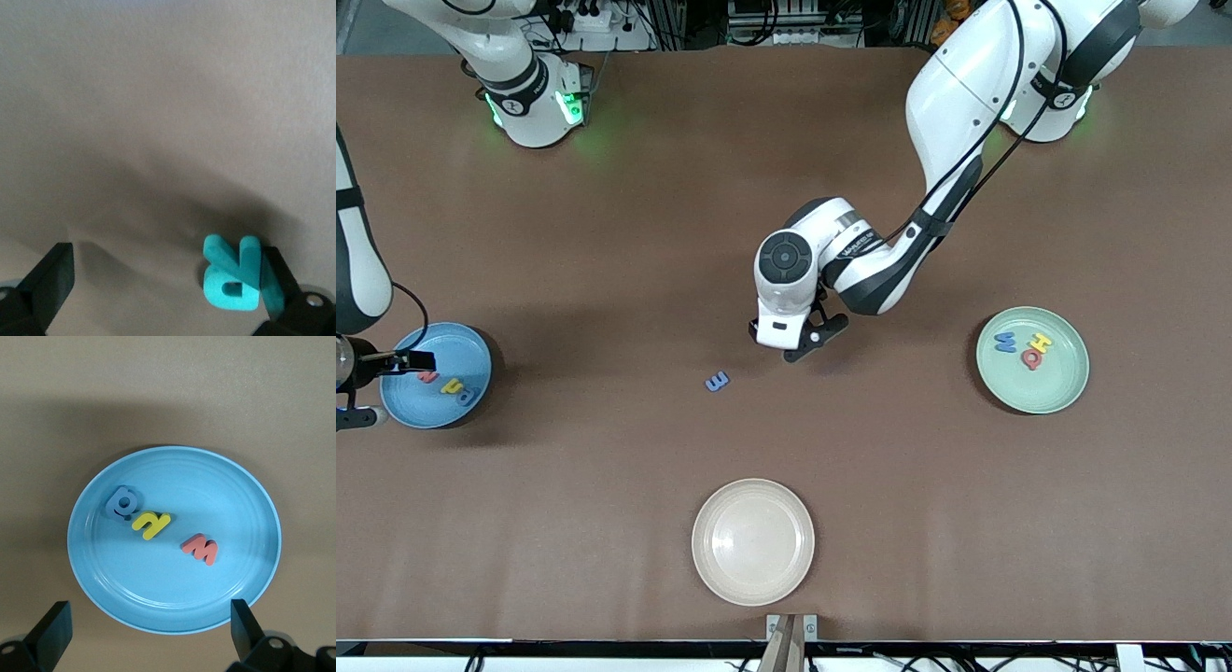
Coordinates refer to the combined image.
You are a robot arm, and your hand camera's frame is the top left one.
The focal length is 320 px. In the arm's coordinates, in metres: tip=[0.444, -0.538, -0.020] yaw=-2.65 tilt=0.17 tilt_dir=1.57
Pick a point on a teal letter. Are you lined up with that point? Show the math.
Teal letter: pixel (231, 276)
Where the gripper would land: (167, 261)
Error right in the picture ~ 0.031 m
Error up in the picture ~ 0.009 m (measured parallel to the ground, though from here the point appears below the landing spot)
Picture right, in the arm's axes = (cos(yaw), sin(yaw)) = (cos(-2.65), sin(-2.65)) = (-0.882, -0.472)
Picture up, in the arm's axes = (-sin(yaw), cos(yaw)) = (0.472, -0.882)
Move = error right * picture right + error up * picture up = 0.031 * (-0.882, -0.472) + 0.009 * (0.472, -0.882) = (-0.023, -0.023) m
Goal = tip + move = (0.444, -0.538) + (-0.023, -0.023) = (0.421, -0.561) m
Length of the move = sqrt((-0.023)**2 + (-0.023)**2) = 0.033 m
Lined up (within 0.02 m)? 0.033 >= 0.02, so no
